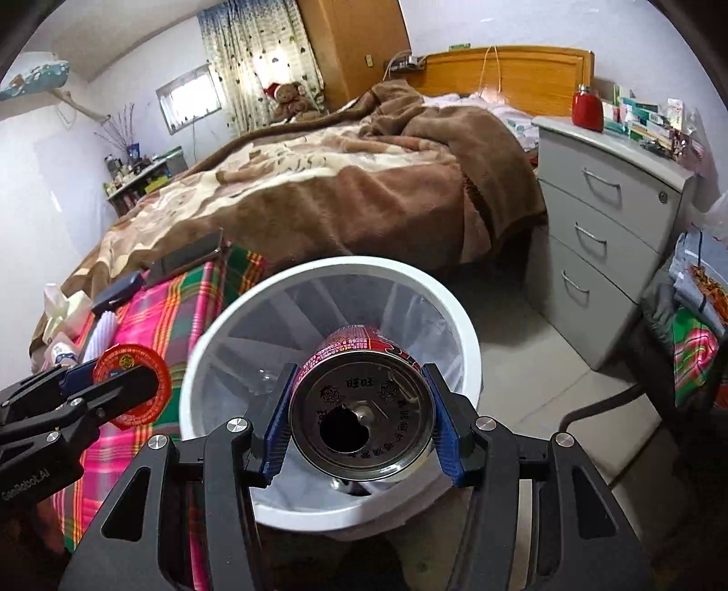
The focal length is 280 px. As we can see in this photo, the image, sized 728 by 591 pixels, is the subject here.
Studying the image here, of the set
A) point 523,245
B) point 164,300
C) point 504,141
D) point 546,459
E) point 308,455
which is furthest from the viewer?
point 523,245

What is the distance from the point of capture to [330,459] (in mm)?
88

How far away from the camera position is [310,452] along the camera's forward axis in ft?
0.290

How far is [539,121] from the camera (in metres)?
0.435

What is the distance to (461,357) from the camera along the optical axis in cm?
17.7

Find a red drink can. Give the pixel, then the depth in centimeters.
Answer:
[360, 409], 8.3 centimeters

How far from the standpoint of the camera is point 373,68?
54.88 inches

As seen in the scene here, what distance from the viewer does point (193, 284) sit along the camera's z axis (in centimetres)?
32.8

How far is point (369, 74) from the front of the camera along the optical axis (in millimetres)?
1415

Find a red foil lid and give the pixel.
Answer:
(162,389)

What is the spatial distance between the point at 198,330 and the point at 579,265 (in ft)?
2.524

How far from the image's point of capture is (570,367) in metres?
0.599

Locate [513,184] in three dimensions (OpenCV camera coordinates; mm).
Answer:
(363, -273, 538)

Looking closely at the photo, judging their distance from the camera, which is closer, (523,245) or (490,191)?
(490,191)

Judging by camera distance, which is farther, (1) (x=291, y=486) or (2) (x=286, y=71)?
(2) (x=286, y=71)

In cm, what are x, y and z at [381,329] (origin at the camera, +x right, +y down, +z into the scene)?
(2.7, 3.0, 30.8)

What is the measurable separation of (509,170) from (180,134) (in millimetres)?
2701

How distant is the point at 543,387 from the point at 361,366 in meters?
0.725

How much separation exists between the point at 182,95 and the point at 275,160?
2122 mm

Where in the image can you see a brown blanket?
[341,191]

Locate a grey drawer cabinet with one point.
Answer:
(605,218)
